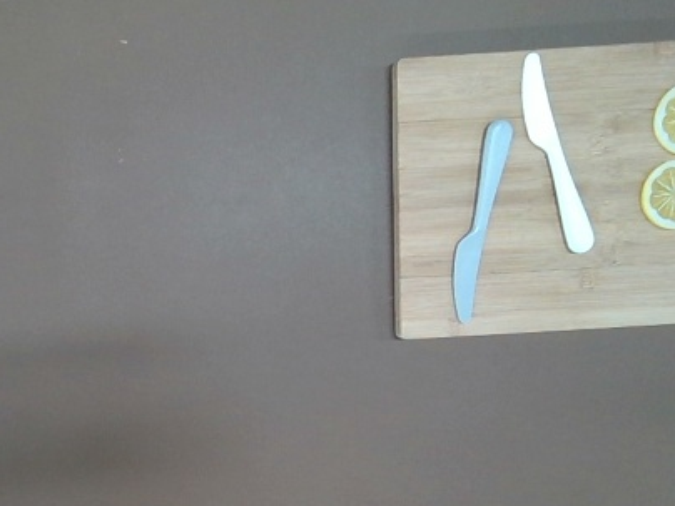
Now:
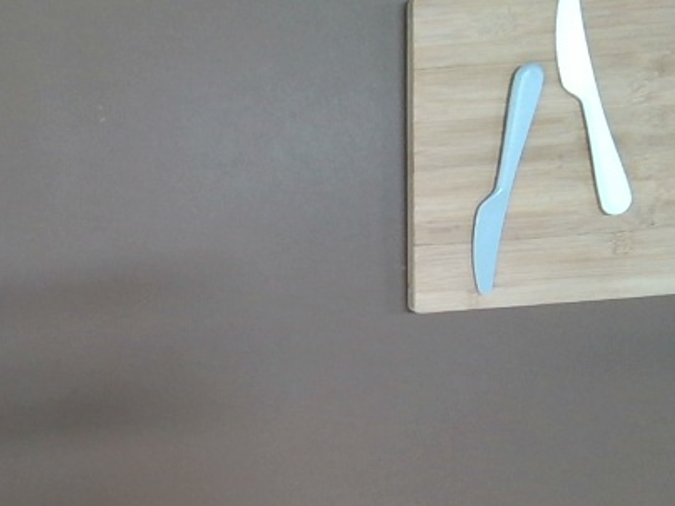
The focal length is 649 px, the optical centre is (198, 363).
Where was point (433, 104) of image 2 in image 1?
[416, 153]
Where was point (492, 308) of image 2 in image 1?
[471, 335]
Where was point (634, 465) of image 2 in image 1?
[607, 485]
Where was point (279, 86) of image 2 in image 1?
[279, 134]
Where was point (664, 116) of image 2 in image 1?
[619, 167]
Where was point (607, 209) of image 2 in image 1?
[573, 248]
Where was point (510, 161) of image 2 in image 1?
[485, 204]
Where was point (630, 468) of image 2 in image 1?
[604, 488]
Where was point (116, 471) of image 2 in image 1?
[123, 483]
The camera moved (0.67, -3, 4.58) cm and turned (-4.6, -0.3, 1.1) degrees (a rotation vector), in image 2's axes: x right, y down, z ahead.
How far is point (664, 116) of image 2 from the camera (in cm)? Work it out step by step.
Match in image 1: (619, 167)
Lens distortion: small
Corrected for the turn = (619, 167) rotated by (4.6, 0.3, -1.1) degrees = (632, 99)
Disparity in x = 632 - 664 = -32 px
Pixels from centre = 632 - 198 = 434 px
Depth = (focal length * move right - pixels from centre * move ahead) / disparity = (649 * 0.67 - 434 * 4.58) / (-32) = (434.83 - 1987.72) / (-32) = -1552.89 / (-32) = 48.5 cm
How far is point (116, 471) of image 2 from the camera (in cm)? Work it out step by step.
Match in image 1: (123, 483)
Lens distortion: small
Corrected for the turn = (123, 483) rotated by (4.6, 0.3, -1.1) degrees = (129, 431)
Disparity in y = 431 - 471 = -40 px
Pixels from centre = 431 - 363 = 68 px
Depth = (focal length * move down - pixels from centre * move ahead) / disparity = (649 * (-3) - 68 * 4.58) / (-40) = (-1947 - 311.44) / (-40) = -2258.44 / (-40) = 56.5 cm
